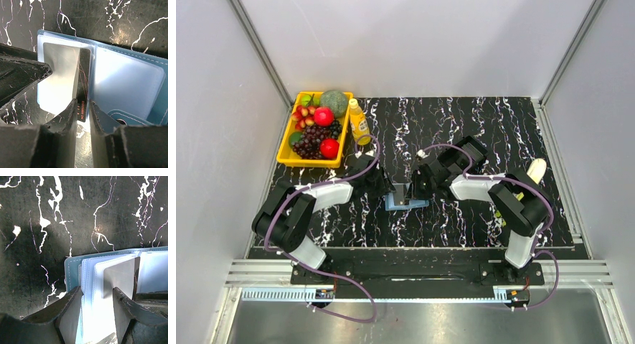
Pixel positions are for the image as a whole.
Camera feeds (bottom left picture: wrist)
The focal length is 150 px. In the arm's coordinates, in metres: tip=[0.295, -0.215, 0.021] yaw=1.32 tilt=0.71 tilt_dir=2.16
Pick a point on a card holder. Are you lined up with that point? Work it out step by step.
Card holder: at (72, 267)
Where the gripper would land if it went straight down: (94, 289)
Offset right in the picture ≈ -0.020 m
Offset up in the picture ≈ 0.024 m
Picture right, in the arm's axes = (cos(yaw), sin(yaw)) = (cos(1.32), sin(1.32)) = (0.248, 0.969)
Picture up, in the arm's axes = (-sin(yaw), cos(yaw)) = (-0.969, 0.248)
Move = offset right × picture right + offset up × picture up = -0.020 × (0.248, 0.969) + 0.024 × (-0.969, 0.248) = (-0.028, -0.013) m
New position = tip + move = (0.295, -0.215) + (-0.028, -0.013) = (0.267, -0.228) m
Distance to move = √((-0.028)² + (-0.013)²) = 0.031 m
Lined up (within 0.02 m)? 0.031 ≥ 0.02, so no
